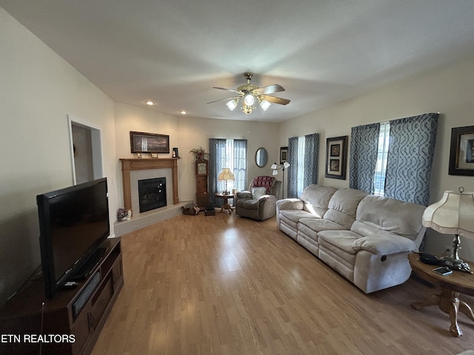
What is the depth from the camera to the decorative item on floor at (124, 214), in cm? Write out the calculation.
Edges: (116, 214), (131, 214)
Actual span across the view ≈ 31.4 cm
Apparent span = 131 - 116 = 15 px
Focal length ≈ 200 px
Depth = focal length · actual span / apparent span = 200 · 31.4 / 15 = 418.7 cm
